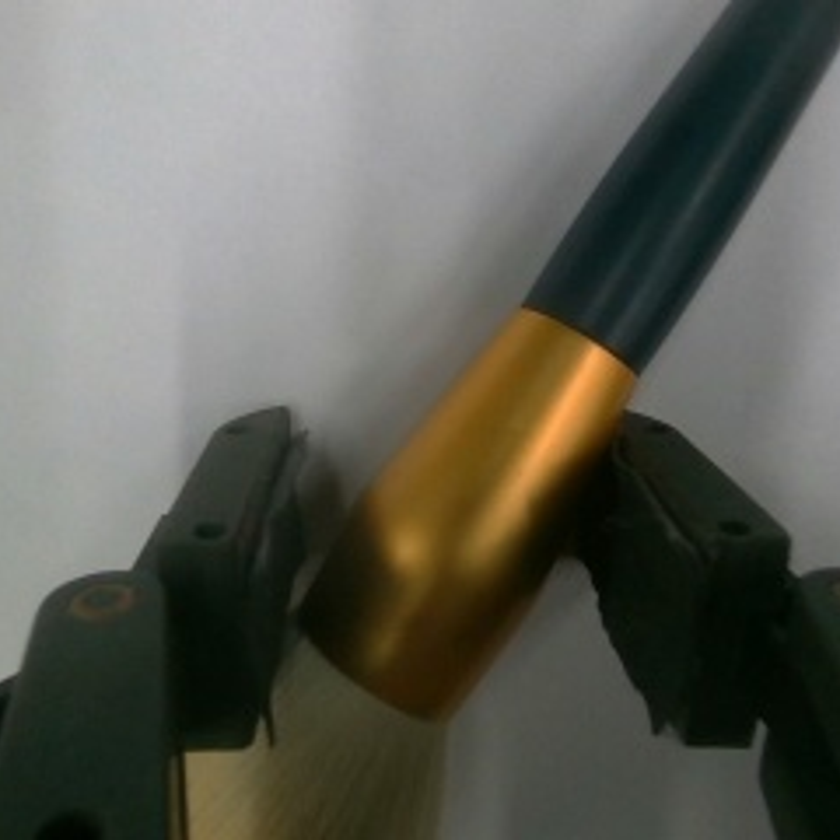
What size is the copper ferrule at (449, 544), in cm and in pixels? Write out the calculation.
Real size ~ 4.6 cm
Edges: (357, 683), (587, 340)
Size in the image = sqrt((587 - 357)**2 + (683 - 340)**2) = 413 px
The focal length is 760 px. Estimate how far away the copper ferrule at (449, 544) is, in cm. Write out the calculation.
Distance = focal length * real size / size in the image = 760 * 4.6 / 413 = 8.5 cm
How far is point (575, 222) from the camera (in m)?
0.095
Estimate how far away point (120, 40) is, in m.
0.099
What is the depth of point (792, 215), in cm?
10.4
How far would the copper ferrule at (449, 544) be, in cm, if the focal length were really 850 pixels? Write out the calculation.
Distance = focal length * real size / size in the image = 850 * 4.6 / 413 = 9.5 cm
